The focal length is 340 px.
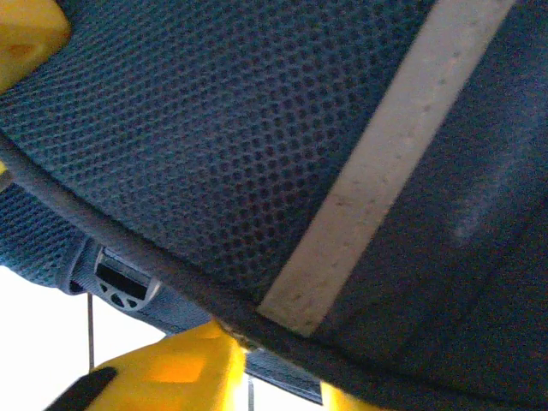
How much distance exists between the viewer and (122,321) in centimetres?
19.8

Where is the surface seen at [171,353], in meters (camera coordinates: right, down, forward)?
(-0.022, 0.030, 0.071)

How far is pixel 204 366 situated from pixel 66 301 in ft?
0.589

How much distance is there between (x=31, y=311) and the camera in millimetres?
210

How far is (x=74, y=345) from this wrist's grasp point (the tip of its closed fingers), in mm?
175

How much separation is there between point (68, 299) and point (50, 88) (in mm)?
170

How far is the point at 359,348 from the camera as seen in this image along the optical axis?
6.2 cm

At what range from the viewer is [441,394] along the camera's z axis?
55 mm

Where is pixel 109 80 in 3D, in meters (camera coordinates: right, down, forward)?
(-0.036, -0.029, 0.074)

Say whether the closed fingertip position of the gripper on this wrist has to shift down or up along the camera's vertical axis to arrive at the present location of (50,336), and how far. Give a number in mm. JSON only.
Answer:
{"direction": "down", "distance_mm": 45}

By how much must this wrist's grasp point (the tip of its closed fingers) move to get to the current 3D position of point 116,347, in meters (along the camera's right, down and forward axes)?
(-0.096, 0.048, 0.107)

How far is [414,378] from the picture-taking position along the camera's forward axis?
5.9cm

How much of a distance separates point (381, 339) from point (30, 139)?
8.6 cm

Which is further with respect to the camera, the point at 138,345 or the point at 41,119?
the point at 138,345

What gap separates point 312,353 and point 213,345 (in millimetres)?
23

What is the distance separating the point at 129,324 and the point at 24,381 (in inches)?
3.40

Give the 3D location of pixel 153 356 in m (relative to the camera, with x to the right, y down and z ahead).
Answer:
(-0.024, 0.030, 0.068)

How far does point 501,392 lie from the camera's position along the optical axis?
5.4 centimetres

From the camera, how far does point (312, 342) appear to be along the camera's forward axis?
0.063 metres

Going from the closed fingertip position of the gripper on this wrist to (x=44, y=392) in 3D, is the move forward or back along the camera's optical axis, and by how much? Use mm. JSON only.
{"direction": "forward", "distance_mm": 118}

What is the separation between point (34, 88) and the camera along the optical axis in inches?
3.01

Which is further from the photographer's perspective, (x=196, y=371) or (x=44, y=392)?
(x=44, y=392)

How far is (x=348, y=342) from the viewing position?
0.062 m

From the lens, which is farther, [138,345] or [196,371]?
[138,345]
